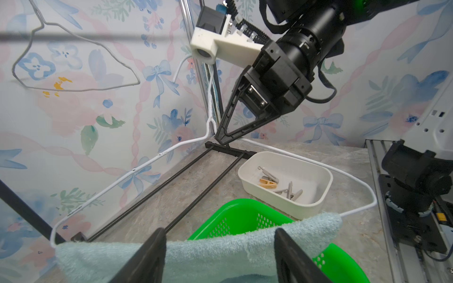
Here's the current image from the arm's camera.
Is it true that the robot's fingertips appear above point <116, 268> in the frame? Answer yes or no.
yes
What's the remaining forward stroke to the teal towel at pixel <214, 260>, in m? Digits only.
0.040
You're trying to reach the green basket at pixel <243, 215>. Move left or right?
right
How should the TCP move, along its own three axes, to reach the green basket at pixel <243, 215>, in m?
right: 0.045; down: 0.210; forward: 0.190
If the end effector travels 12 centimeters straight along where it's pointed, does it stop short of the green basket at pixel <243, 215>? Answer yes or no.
yes
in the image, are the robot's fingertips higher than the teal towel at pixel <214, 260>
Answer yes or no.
yes
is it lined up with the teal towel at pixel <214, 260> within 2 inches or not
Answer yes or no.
no
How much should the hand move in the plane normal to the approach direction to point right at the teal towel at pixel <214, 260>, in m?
left: 0.009; down: 0.099
